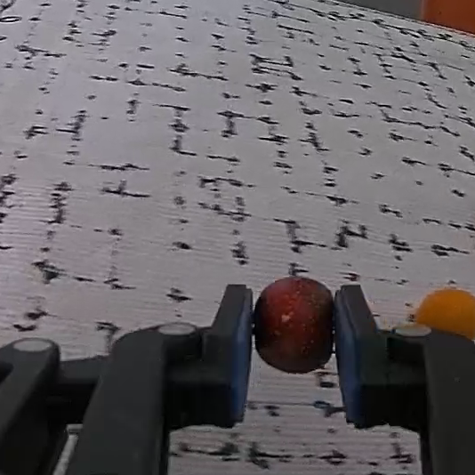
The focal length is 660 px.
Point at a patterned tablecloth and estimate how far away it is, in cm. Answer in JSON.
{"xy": [127, 156], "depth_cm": 26.3}
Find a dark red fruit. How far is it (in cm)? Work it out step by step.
Pixel: (293, 326)
Edge pixels: (294, 275), (294, 374)
Size in pixels = 374 - 275 = 99 px
Physical size ≈ 2.1 cm
Distance from the camera = focal length × physical size / size in pixels = 660 × 2.1 / 99 = 14.0 cm
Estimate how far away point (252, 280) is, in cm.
22.9
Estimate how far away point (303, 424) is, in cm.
18.0
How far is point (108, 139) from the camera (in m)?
0.271
